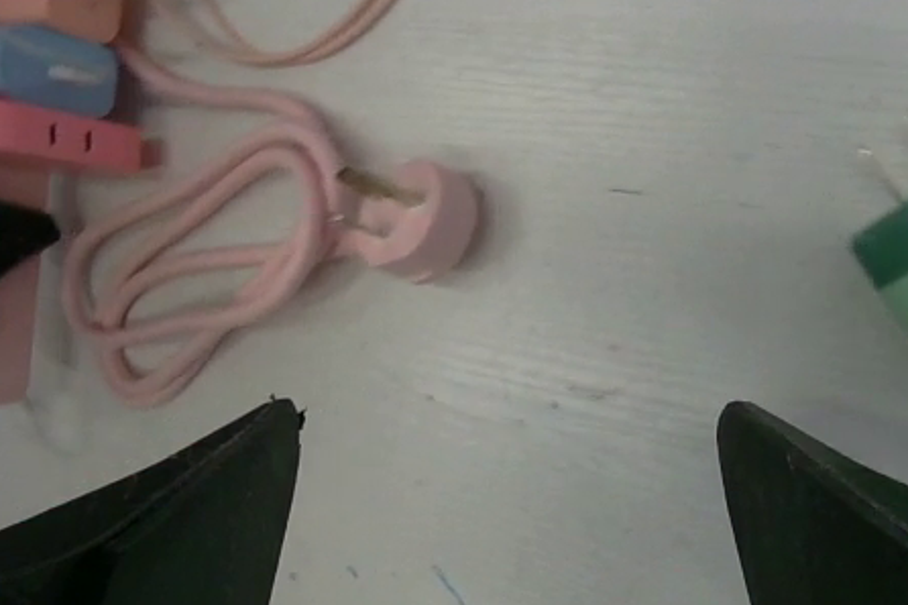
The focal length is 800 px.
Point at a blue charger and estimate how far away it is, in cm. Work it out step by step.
Position in the image: (35, 66)
Opposite edges: (24, 102), (39, 26)
Size in the image = sqrt((39 - 24)^2 + (102 - 26)^2) = 77 px
Real size ≈ 2.8 cm
Depth = focal length * real size / size in the image = 800 * 2.8 / 77 = 29.1 cm
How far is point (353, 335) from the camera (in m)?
0.278
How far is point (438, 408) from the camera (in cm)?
26.2
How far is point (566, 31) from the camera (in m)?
0.226
